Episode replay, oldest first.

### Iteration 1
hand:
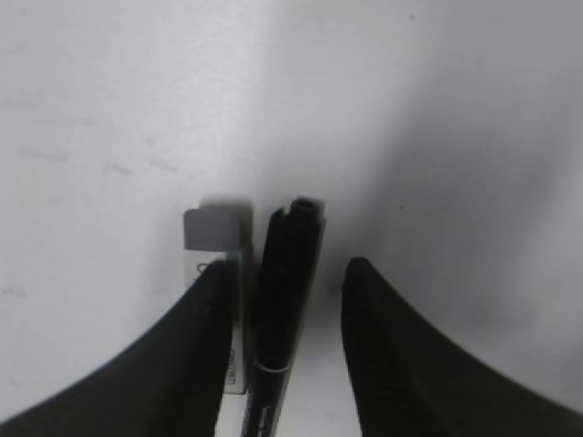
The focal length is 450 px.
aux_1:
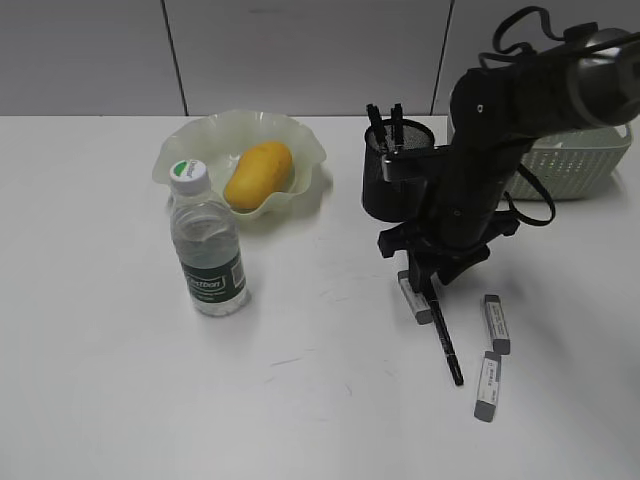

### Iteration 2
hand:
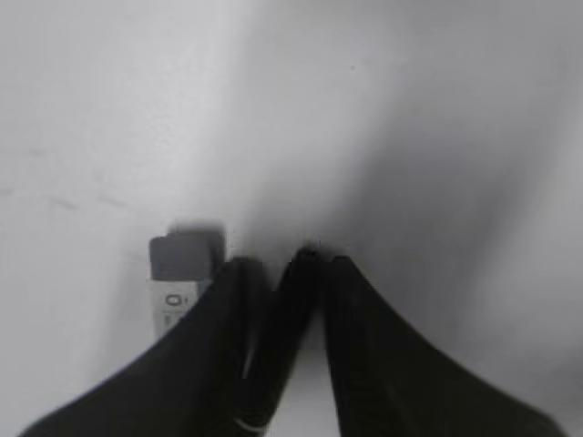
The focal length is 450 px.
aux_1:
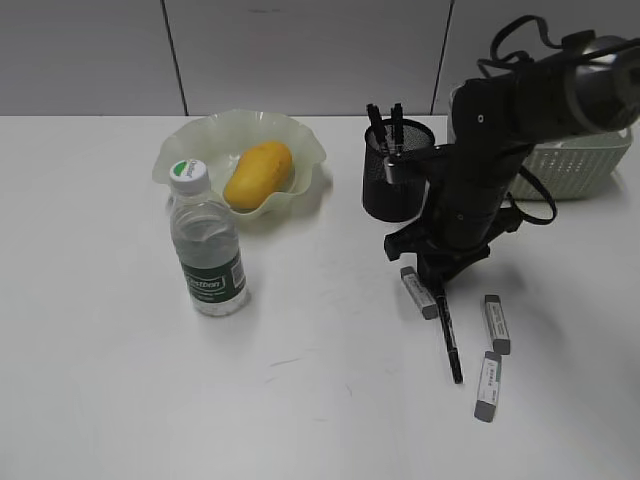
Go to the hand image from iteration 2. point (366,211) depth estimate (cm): 10.4
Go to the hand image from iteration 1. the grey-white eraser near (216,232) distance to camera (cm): 10.8
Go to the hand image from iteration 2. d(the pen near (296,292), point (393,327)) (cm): 3.1
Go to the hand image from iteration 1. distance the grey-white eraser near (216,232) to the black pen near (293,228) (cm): 1.9
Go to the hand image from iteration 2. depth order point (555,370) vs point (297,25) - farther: point (555,370)
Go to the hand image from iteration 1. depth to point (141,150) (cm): 10.4
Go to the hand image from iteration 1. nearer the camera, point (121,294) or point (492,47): point (492,47)
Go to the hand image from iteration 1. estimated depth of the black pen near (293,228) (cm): 10.4
